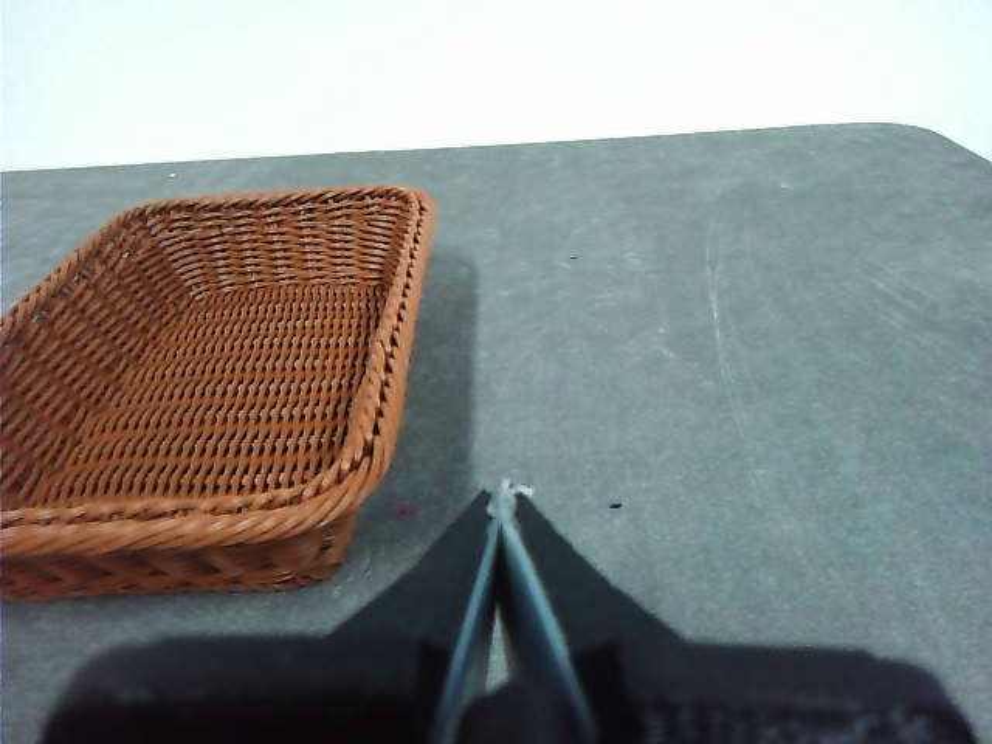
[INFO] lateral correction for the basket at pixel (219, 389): Left.
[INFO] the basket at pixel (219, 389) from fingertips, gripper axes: 14.6 cm to the left, 6.6 cm down, 21.4 cm forward.
